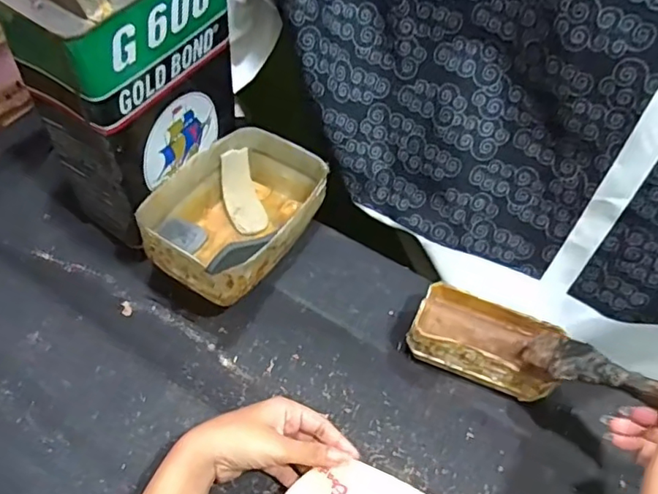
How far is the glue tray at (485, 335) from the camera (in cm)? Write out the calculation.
Edge pixels: (411, 324), (558, 384)
True span ~ 14.2 cm
Span in pixels = sqrt((558 - 411)**2 + (384 - 324)**2) = 159 px
Focal length ~ 550 px
Distance = focal length * true span / span in pixels = 550 * 14.2 / 159 = 49.1 cm
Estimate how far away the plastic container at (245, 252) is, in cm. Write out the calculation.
Edge pixels: (298, 146), (168, 276)
True span ~ 18.4 cm
Span in pixels = sqrt((298 - 168)**2 + (276 - 146)**2) = 184 px
Distance = focal length * true span / span in pixels = 550 * 18.4 / 184 = 55.0 cm
